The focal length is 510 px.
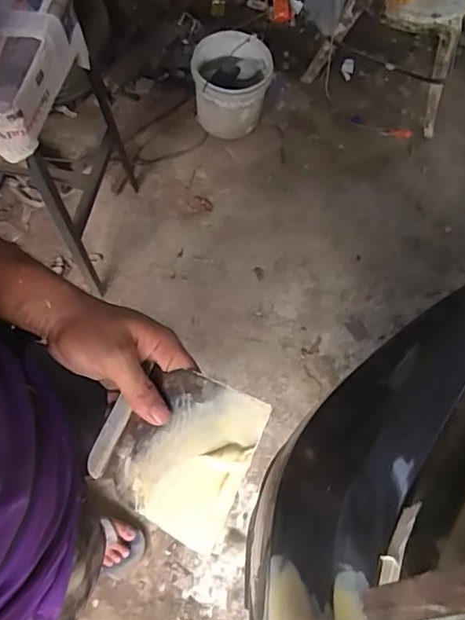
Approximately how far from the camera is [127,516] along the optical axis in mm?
1338

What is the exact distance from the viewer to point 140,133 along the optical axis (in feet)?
6.179

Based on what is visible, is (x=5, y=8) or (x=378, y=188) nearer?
(x=5, y=8)

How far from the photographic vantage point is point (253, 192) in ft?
5.746

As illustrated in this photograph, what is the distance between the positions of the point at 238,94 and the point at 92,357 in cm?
146.7

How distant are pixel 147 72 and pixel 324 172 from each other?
908 millimetres

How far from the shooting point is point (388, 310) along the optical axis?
1.623 m

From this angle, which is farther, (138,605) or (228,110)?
(228,110)

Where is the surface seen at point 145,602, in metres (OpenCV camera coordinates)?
(-0.207, 0.693, 1.280)

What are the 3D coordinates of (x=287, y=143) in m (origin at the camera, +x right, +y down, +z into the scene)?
(0.209, -0.639, 1.885)

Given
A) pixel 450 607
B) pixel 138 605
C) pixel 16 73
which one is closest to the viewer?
pixel 450 607

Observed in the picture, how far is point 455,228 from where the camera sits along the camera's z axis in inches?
72.15

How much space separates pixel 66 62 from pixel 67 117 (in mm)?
975

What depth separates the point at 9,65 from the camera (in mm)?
953

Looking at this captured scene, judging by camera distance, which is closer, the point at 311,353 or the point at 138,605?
the point at 138,605

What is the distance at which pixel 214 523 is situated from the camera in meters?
0.391

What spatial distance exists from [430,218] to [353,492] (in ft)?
5.037

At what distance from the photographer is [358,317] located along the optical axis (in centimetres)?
161.6

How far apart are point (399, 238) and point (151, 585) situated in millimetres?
1320

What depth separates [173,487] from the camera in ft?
1.319

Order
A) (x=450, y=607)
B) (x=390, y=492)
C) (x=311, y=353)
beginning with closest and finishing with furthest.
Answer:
(x=450, y=607) < (x=390, y=492) < (x=311, y=353)

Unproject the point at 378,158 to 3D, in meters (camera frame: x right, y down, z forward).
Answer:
(0.558, -0.586, 1.900)

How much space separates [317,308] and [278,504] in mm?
1038
